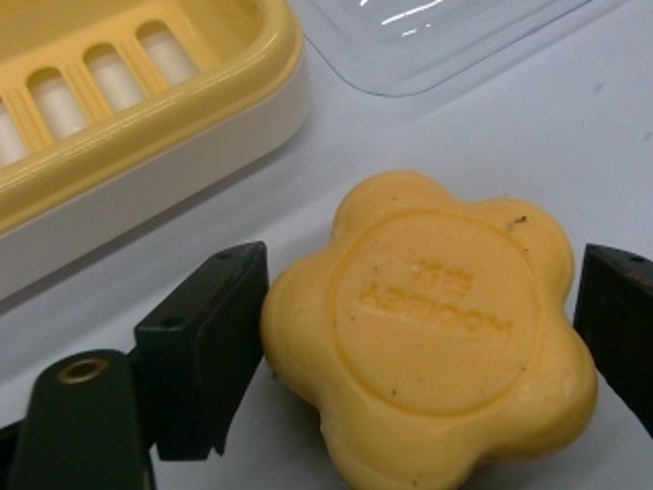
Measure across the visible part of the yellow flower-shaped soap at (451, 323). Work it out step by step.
Actual size ≈ 5.0 cm
Edges: (269, 361), (561, 301)
Apparent size = √((561 - 269)² + (361 - 301)²) = 298 px
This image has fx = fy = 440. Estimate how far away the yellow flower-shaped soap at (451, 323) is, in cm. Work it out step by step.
Distance = focal length × actual size / apparent size = 440 × 5.0 / 298 = 7.4 cm
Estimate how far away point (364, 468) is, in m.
0.066
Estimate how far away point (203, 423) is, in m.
0.066
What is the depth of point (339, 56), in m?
0.149
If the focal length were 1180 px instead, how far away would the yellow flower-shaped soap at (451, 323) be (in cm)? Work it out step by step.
Distance = focal length × actual size / apparent size = 1180 × 5.0 / 298 = 19.8 cm
